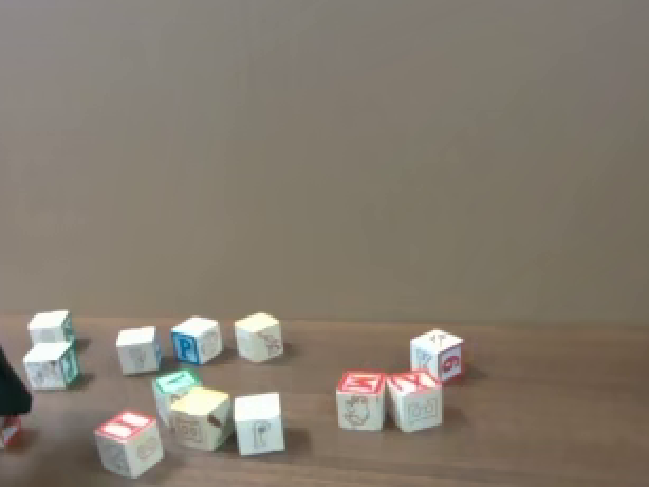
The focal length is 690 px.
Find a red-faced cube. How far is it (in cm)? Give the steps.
Pixel: (127, 433)
Endpoints: (121, 414), (137, 476)
Size in pixels = sqrt((137 - 121)^2 + (476 - 414)^2) = 64 px
Actual size: about 4.1 cm
Distance from the camera = focal length * actual size / size in pixels = 690 * 4.1 / 64 = 44.2 cm
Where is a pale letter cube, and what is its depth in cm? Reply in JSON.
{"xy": [258, 327], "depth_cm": 58.2}
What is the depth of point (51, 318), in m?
0.629
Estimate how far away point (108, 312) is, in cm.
71.2
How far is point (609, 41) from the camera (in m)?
0.514
